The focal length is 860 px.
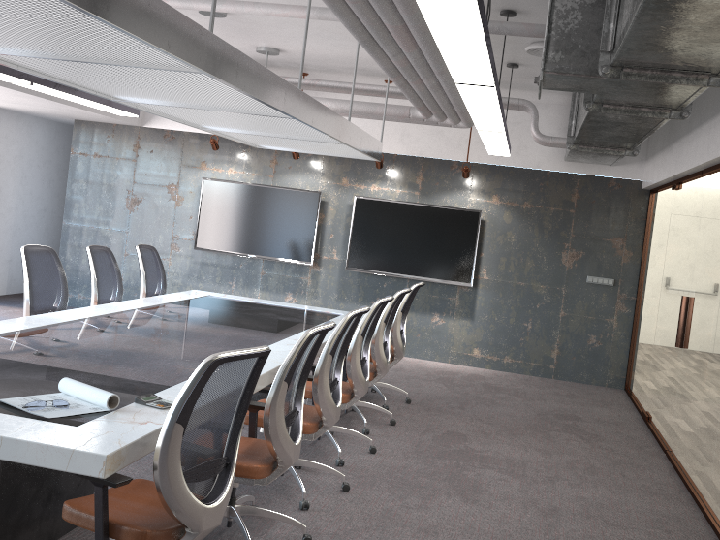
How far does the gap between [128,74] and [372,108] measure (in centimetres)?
471

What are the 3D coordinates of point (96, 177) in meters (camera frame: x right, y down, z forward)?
(-3.57, -1.25, 11.66)

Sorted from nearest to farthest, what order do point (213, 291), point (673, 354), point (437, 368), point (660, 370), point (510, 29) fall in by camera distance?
point (510, 29)
point (673, 354)
point (660, 370)
point (437, 368)
point (213, 291)

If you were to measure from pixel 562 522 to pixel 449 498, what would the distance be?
705 millimetres

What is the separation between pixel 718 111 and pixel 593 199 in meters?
4.09

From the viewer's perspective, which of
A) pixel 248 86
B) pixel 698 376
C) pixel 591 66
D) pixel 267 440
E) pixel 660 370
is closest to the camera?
pixel 267 440

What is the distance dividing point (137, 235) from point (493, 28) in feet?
22.7

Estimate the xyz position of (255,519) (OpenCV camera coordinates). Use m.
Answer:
(-0.57, 1.35, 4.73)

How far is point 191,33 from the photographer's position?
151 inches

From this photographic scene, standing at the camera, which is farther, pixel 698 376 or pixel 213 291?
pixel 213 291

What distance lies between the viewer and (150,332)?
589 cm

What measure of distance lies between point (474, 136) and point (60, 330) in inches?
254

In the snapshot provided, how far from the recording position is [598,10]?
4959 mm

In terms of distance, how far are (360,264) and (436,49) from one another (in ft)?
18.3

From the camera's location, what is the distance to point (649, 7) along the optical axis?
3.40 metres

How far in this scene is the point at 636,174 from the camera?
10.3 metres

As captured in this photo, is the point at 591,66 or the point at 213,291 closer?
the point at 591,66

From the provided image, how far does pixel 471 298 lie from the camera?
1075 centimetres

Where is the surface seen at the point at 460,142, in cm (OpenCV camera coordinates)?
(126, -160, 1070)

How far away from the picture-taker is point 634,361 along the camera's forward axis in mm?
10079

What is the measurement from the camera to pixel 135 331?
5854 mm

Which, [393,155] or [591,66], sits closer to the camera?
[591,66]

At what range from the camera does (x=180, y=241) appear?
1146cm
